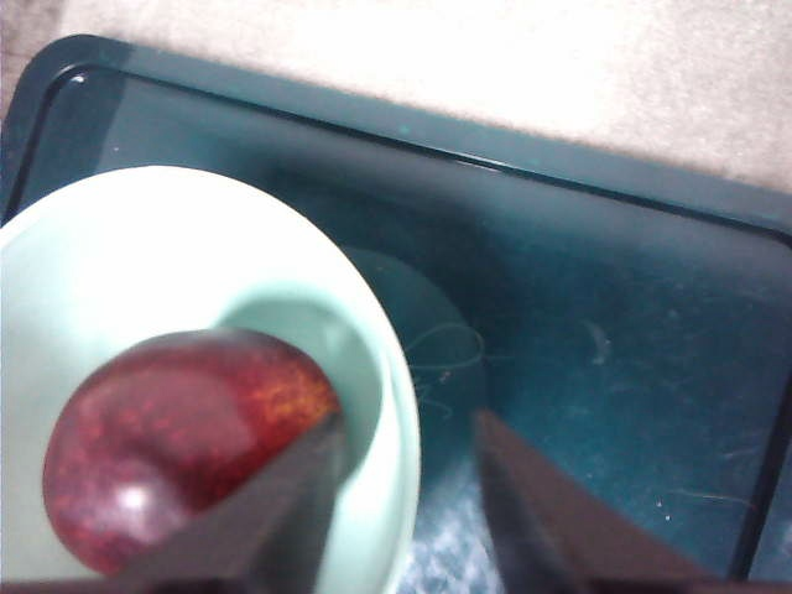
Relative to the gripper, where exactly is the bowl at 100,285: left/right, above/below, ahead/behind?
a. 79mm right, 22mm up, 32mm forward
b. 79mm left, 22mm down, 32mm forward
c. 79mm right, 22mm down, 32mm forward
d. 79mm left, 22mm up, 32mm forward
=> d
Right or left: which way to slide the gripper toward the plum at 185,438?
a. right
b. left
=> b
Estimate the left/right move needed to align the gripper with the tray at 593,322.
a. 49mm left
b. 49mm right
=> b
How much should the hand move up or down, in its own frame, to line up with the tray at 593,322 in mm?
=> 11mm up.
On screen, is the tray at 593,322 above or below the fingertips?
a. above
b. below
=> a
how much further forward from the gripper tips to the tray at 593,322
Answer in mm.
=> 33mm.
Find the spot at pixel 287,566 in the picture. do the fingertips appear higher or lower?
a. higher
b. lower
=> a
